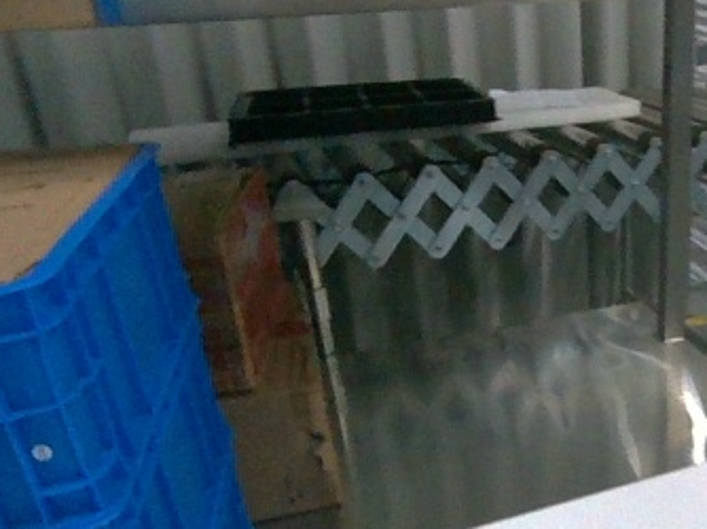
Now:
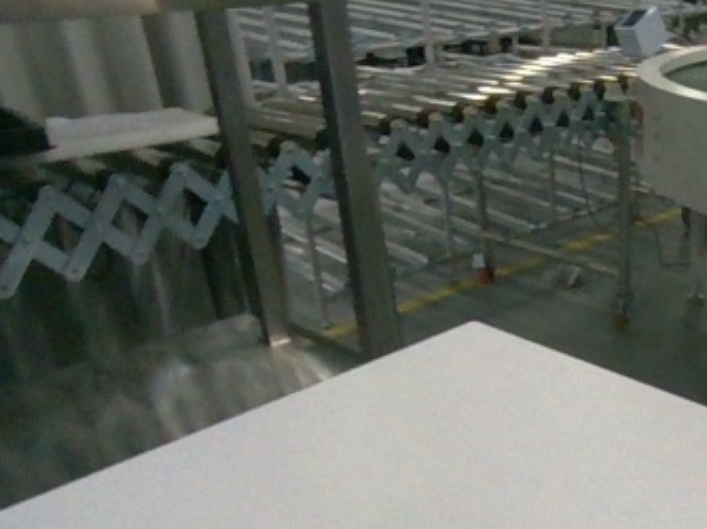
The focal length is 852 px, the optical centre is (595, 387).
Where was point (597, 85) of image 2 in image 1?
out of view
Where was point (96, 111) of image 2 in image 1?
[529, 86]
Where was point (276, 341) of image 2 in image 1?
[670, 338]
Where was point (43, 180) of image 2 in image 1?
[486, 151]
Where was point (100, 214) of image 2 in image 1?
[529, 188]
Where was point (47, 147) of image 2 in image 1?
[493, 118]
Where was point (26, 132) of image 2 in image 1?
[480, 102]
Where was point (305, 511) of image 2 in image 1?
out of view
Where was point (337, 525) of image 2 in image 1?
out of view
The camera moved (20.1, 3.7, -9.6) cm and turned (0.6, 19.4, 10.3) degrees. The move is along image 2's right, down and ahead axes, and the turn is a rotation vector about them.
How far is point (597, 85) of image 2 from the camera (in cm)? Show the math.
Same point in image 1: out of view, so can't triangulate
Depth ≈ 239.4 cm
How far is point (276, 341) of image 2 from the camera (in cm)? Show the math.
Same point in image 1: (670, 338)
Lens distortion: small
With the camera's turn undone = (670, 338) rotated by (-0.6, -19.4, -10.3) degrees = (369, 359)
Shift in x = 369 − 276 = 93 px
Pixels from centre = 369 − 595 = -226 px
Depth = (focal length × move right − pixels from centre × move ahead) ÷ shift = (852 × 20.1 − (-226) × (-9.6)) ÷ 93 = (17125.2 − 2169.6) ÷ 93 = 14955.6 ÷ 93 = 160.8 cm
